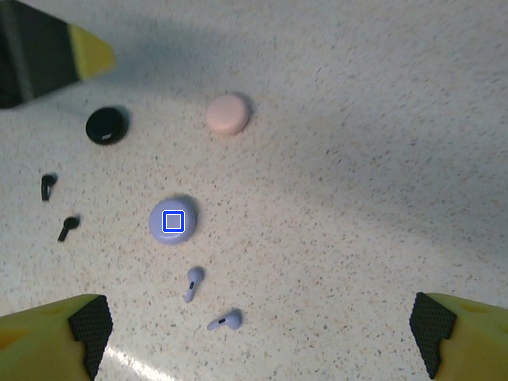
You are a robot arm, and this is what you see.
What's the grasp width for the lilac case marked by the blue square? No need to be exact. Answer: Approximately 50 millimeters
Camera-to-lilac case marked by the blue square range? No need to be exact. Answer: Approximately 318 millimeters
